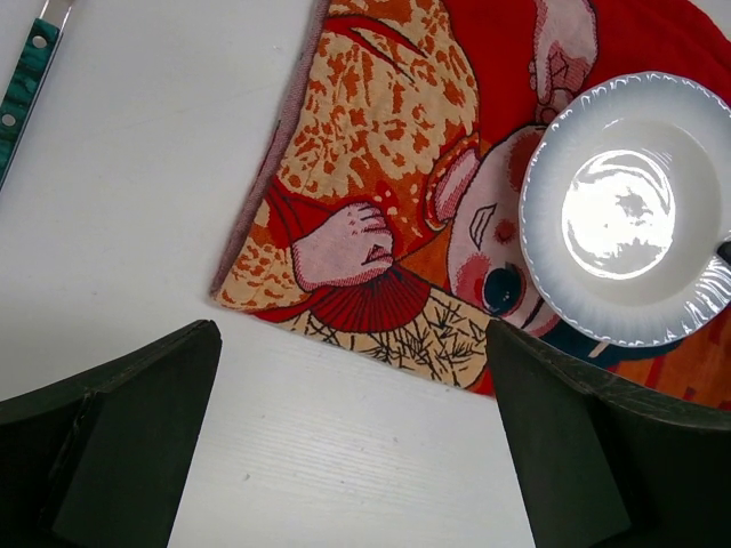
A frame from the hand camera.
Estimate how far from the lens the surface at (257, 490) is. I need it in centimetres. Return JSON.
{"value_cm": 31.7}
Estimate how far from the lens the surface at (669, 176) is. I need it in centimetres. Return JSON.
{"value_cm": 38.0}
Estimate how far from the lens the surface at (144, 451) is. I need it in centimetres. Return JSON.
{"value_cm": 10.1}
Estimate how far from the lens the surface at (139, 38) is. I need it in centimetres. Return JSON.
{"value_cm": 26.6}
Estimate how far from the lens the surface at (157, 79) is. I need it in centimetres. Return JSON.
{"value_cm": 27.1}
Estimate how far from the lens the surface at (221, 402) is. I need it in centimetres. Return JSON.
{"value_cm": 30.2}
